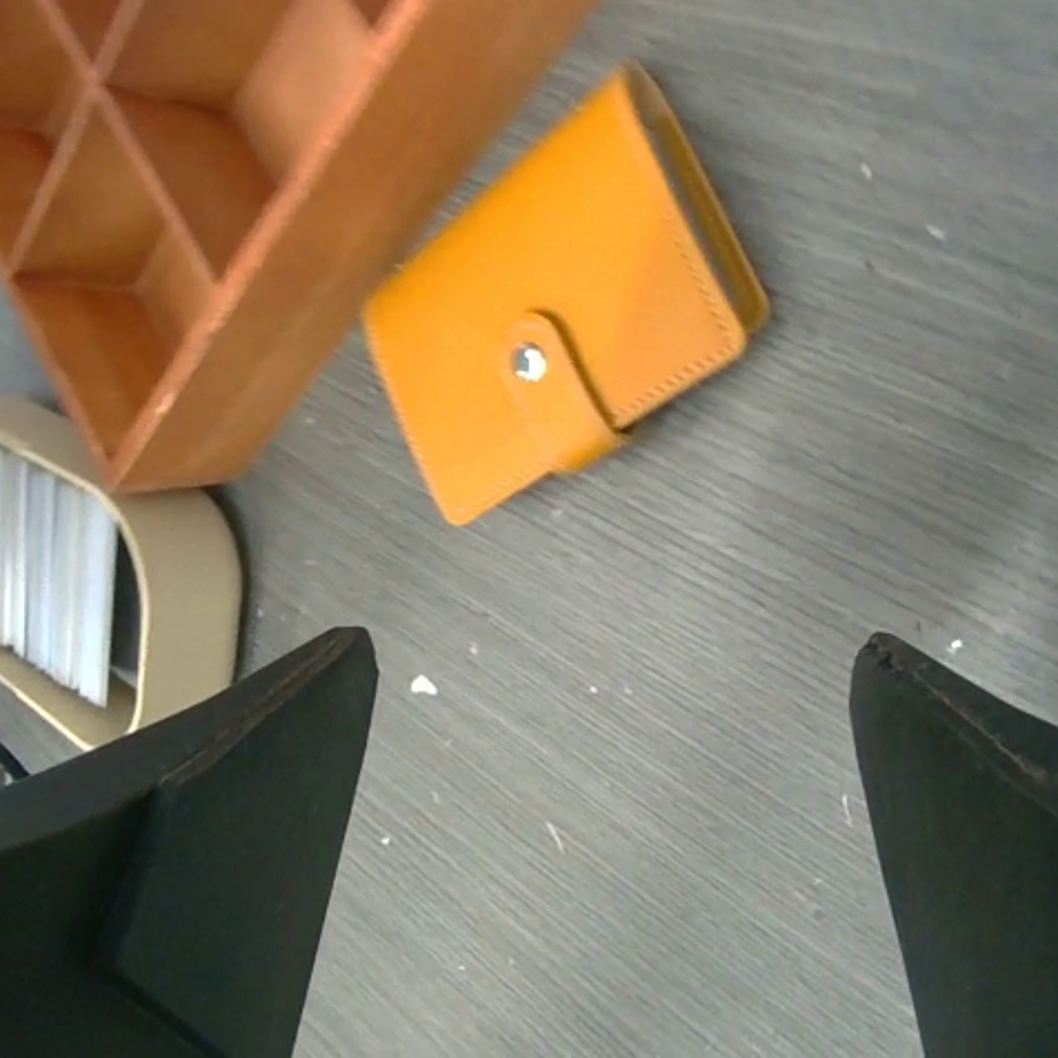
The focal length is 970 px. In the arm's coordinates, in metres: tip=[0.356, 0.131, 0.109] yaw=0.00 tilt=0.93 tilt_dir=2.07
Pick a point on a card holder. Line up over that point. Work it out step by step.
Card holder: pixel (579, 301)
Spot straight below the gripper: (825, 579)
Offset right in the image ≈ -0.055 m
Offset up in the image ≈ 0.066 m
Image right, in the arm's axes = (cos(yaw), sin(yaw)) = (cos(0.00), sin(0.00)) = (1.000, 0.000)
Image up, in the arm's axes = (-sin(yaw), cos(yaw)) = (0.000, 1.000)
Move = offset right * image right + offset up * image up = -0.055 * (1.000, 0.000) + 0.066 * (0.000, 1.000) = (-0.055, 0.066) m
New position = tip + move = (0.356, 0.131) + (-0.055, 0.066) = (0.301, 0.197) m
Distance to move = sqrt((-0.055)^2 + 0.066^2) = 0.086 m
Lined up before the move (within 0.02 m)? 0.086 >= 0.02, so no
